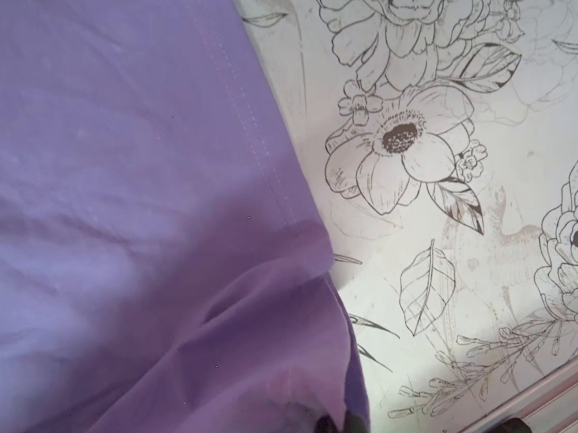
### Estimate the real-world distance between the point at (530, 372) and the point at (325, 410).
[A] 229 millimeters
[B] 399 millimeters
A

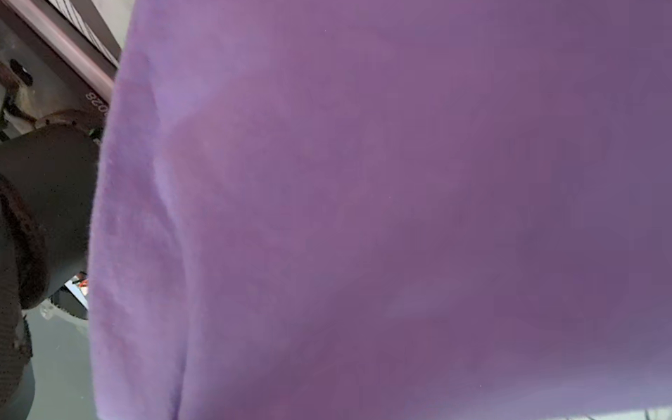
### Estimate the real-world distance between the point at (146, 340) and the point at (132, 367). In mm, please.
6 millimeters

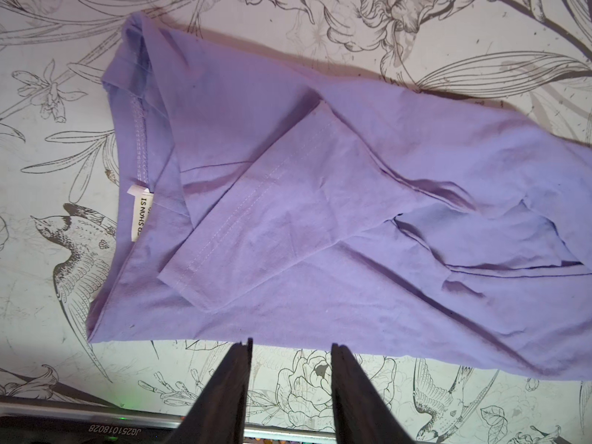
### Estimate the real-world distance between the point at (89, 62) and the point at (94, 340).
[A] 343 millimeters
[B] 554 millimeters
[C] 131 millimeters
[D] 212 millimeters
D

